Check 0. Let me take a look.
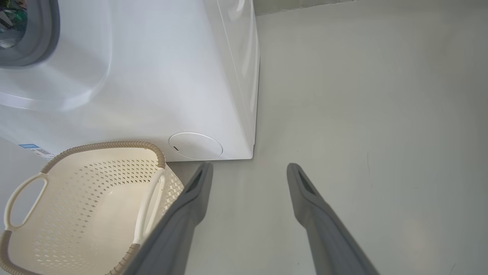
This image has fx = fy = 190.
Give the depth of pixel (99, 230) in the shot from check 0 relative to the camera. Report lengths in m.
approximately 0.413 m

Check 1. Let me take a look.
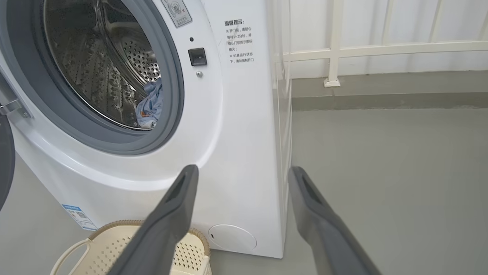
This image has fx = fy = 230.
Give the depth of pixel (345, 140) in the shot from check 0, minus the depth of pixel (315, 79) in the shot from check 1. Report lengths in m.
-0.735 m

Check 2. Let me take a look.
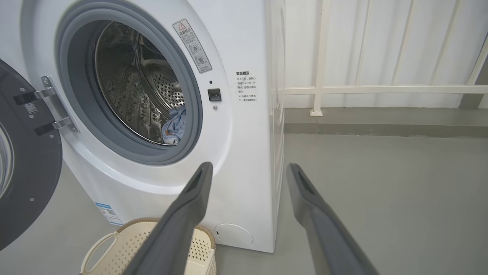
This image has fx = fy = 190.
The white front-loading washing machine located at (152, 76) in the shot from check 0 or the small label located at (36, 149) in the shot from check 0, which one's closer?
the white front-loading washing machine

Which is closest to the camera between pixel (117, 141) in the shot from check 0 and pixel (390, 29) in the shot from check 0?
pixel (117, 141) in the shot from check 0

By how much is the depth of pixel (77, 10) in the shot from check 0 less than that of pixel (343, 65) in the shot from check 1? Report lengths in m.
0.912 m

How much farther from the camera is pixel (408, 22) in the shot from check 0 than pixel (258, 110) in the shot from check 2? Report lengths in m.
0.280 m

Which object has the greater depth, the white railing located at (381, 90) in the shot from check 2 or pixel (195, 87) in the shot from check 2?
the white railing located at (381, 90) in the shot from check 2

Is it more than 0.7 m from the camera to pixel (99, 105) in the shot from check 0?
no

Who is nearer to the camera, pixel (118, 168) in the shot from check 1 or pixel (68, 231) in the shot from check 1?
pixel (118, 168) in the shot from check 1

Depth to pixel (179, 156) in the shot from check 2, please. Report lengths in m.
approximately 0.421 m

